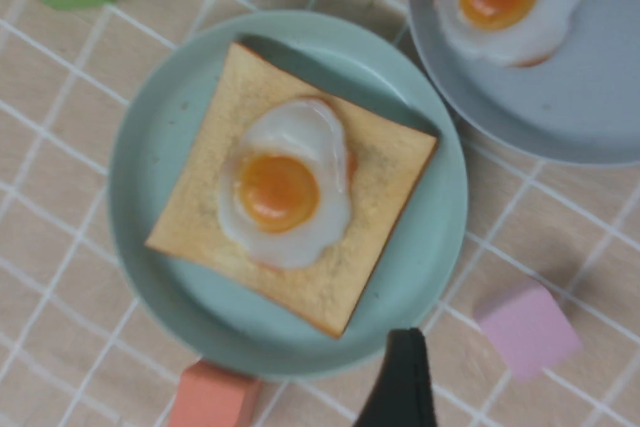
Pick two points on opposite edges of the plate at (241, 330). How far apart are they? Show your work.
Actual size ~ 18.5 cm
Opposite edges: (143, 299), (432, 88)
Size in the image = sqrt((432 - 143)**2 + (299 - 88)**2) = 358 px
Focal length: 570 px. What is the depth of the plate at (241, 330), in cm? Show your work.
Distance = focal length * actual size / size in the image = 570 * 18.5 / 358 = 29.5 cm
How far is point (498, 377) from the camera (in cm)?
30.0
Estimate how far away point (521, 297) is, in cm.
26.4
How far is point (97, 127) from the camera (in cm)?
31.9
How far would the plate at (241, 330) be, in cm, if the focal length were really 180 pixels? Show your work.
Distance = focal length * actual size / size in the image = 180 * 18.5 / 358 = 9.3 cm
